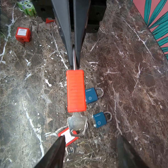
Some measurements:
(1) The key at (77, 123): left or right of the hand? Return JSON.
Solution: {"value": "left"}
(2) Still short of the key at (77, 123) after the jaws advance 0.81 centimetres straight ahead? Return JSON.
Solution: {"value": true}
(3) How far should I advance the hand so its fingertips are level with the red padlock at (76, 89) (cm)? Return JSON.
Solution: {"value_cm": 3.3}
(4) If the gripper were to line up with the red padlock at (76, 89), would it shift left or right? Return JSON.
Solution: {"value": "left"}
